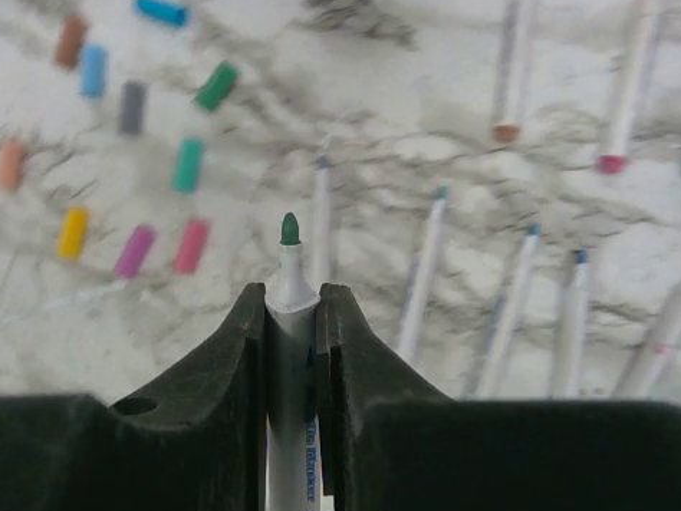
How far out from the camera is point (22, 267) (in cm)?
35.0

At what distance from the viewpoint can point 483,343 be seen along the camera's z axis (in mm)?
302

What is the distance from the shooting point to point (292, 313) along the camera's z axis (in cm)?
13.0

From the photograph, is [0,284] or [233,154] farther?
[0,284]

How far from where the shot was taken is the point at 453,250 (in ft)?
1.00

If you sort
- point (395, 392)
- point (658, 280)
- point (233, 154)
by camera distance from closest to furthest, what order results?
point (395, 392), point (658, 280), point (233, 154)

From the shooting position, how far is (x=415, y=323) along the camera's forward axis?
300 mm

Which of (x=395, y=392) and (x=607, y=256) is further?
(x=607, y=256)

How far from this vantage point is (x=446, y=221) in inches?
11.99

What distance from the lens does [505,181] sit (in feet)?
0.98

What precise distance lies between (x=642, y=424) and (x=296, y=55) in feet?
1.02

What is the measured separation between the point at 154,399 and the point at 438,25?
0.916 feet

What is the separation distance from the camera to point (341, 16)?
0.31 metres

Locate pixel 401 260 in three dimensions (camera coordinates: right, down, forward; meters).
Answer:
(0.033, 0.002, 0.309)

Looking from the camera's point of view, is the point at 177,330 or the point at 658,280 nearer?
the point at 658,280

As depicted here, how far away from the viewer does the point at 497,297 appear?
30.0cm

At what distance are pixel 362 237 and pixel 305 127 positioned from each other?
7.0 centimetres

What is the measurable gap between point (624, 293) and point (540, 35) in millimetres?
140

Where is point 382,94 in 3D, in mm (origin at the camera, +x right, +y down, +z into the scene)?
(23, -89, 308)

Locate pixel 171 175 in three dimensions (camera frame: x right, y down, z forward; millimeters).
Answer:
(-100, -47, 331)

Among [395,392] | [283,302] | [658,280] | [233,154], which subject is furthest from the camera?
[233,154]

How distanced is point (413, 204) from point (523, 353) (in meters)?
0.10

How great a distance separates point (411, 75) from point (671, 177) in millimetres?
142
